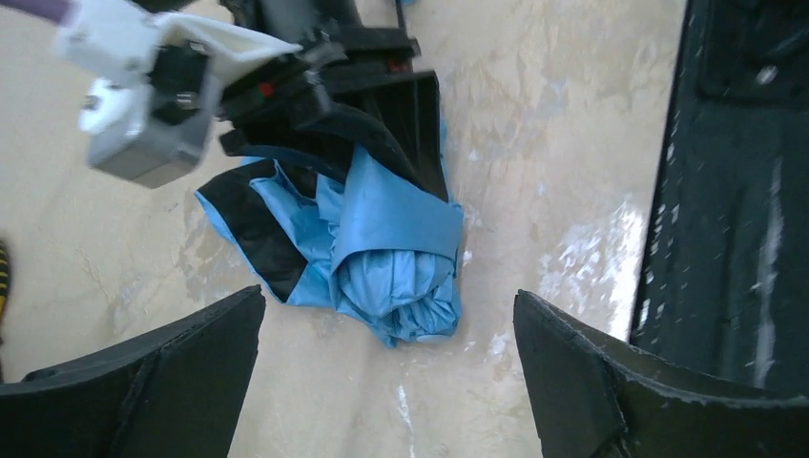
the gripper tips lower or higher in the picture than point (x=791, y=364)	higher
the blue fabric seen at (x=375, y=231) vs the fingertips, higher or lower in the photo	higher
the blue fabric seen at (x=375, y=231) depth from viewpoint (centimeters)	19.7
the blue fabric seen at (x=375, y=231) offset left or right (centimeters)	0.9 left
